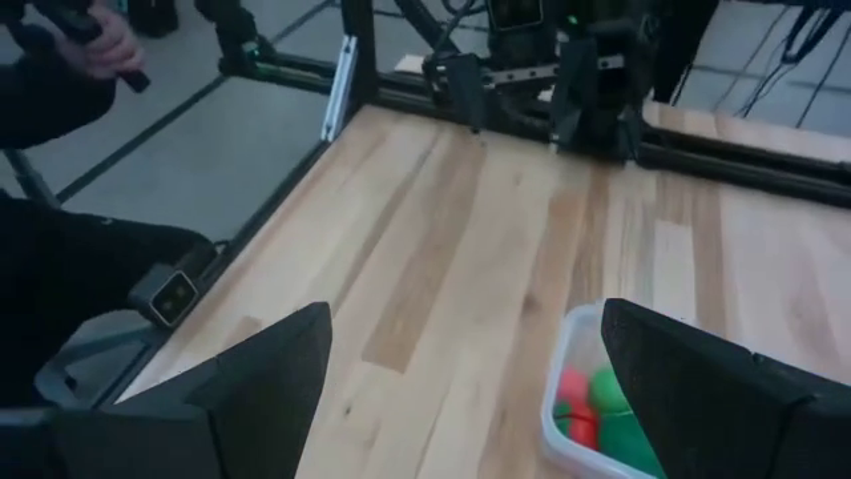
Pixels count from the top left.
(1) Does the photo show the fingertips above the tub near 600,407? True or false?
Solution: True.
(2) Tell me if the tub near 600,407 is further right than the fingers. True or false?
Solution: True.
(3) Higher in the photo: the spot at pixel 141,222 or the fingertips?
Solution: The spot at pixel 141,222.
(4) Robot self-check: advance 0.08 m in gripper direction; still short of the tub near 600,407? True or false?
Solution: True.
